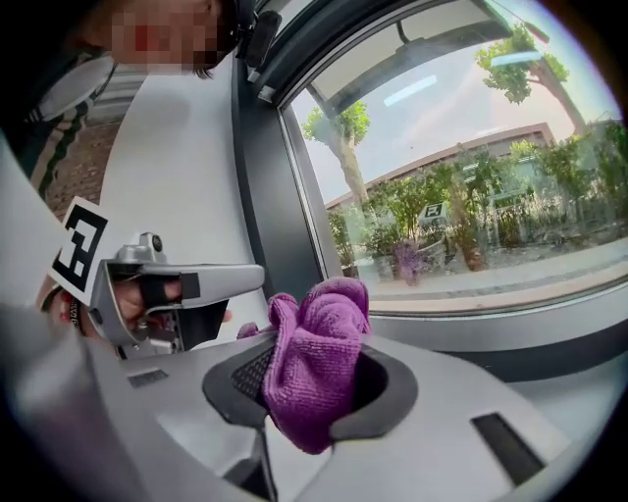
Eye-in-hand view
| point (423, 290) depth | 200 millimeters |
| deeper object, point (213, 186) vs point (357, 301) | Point (213, 186) |
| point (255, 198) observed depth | 226 millimeters |
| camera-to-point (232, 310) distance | 214 millimeters |
